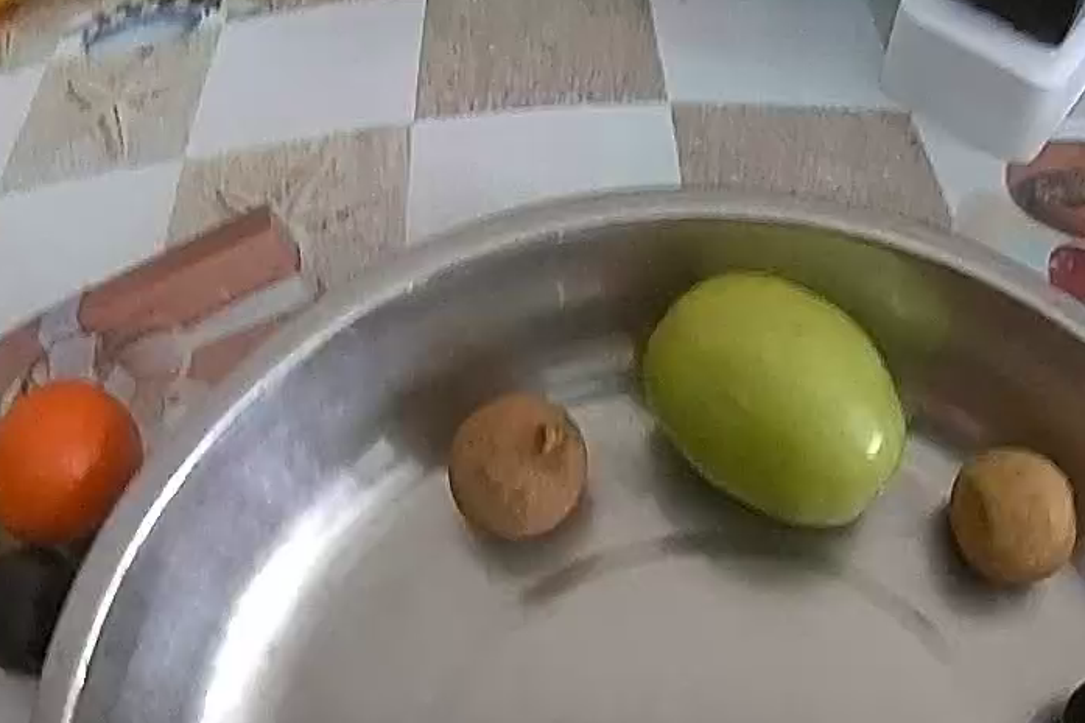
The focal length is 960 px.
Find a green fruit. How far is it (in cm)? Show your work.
Pixel: (769, 393)
Edges: (662, 320), (893, 474)
Size in pixels = sqrt((893 - 662)^2 + (474 - 320)^2) = 278 px
Actual size ≈ 4.9 cm
Distance from the camera = focal length * actual size / size in pixels = 960 * 4.9 / 278 = 16.9 cm
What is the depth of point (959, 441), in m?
0.186
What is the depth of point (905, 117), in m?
0.233
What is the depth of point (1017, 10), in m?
0.202
